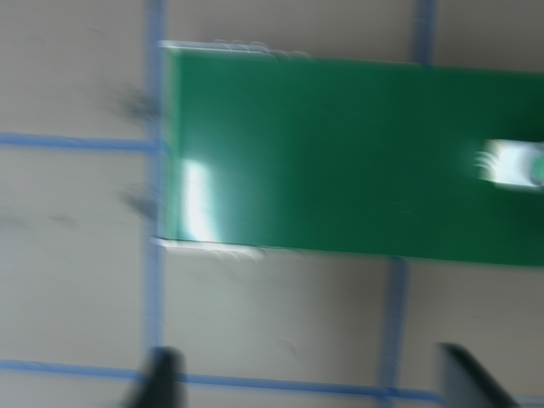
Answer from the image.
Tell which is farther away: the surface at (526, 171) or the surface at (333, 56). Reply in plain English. The more distant is the surface at (333, 56).
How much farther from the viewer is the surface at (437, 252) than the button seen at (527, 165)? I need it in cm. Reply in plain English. The surface at (437, 252) is 4.5 cm farther back.
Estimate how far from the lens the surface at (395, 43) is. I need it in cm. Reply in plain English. The surface at (395, 43) sits about 37.9 cm away.
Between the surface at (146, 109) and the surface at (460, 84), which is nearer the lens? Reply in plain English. I'd say the surface at (460, 84).
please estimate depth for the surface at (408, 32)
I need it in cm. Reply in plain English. The surface at (408, 32) sits about 37.7 cm away.
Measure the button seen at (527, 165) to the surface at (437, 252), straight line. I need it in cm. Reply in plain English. roughly 9.1 cm
